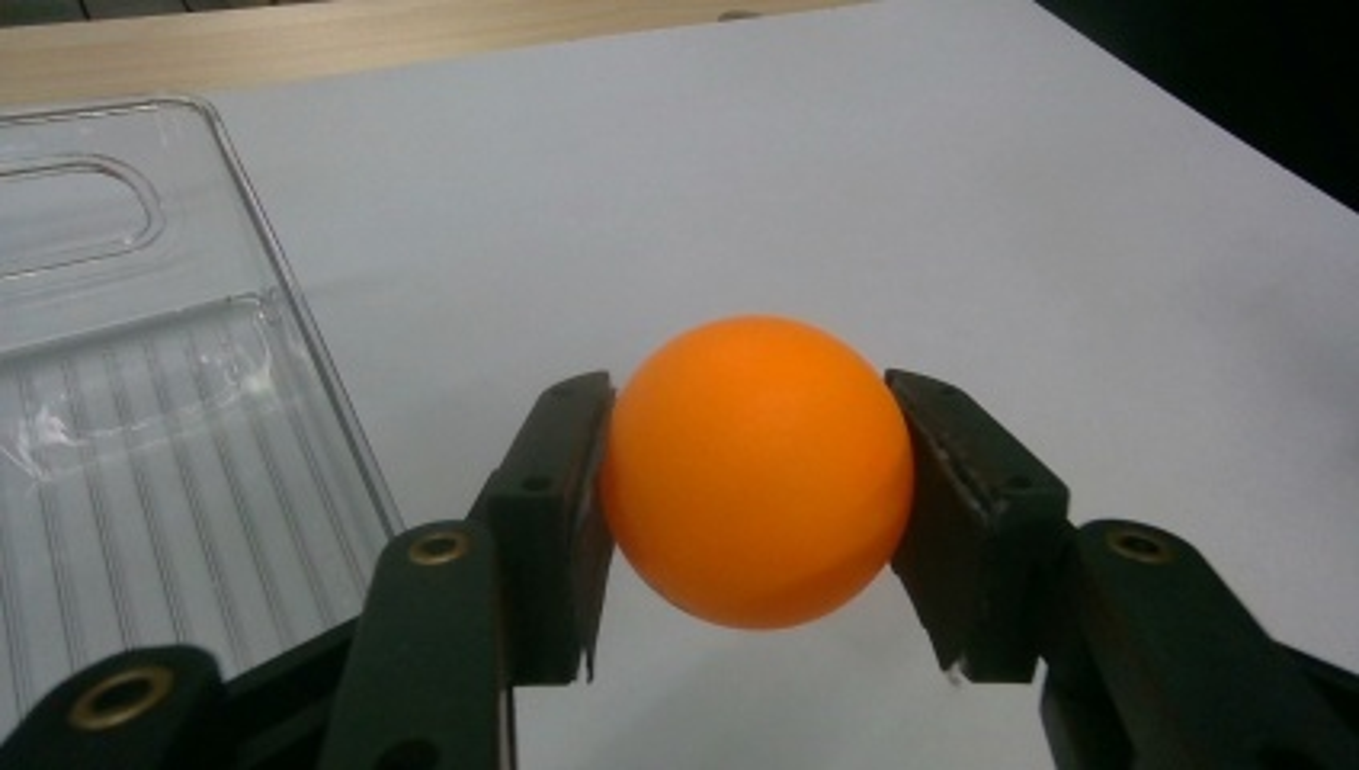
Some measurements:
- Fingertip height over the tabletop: 11cm
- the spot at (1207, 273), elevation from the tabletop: 0cm
